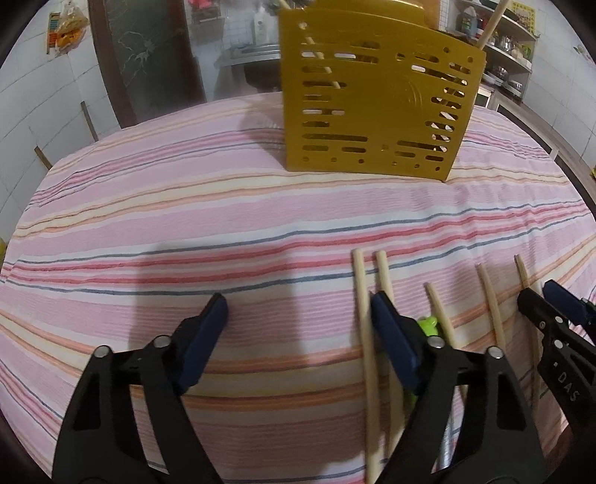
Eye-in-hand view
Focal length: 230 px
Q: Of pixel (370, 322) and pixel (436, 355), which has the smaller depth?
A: pixel (436, 355)
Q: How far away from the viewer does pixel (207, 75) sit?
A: ~106.7 centimeters
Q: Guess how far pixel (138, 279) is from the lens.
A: ~12.5 centimeters
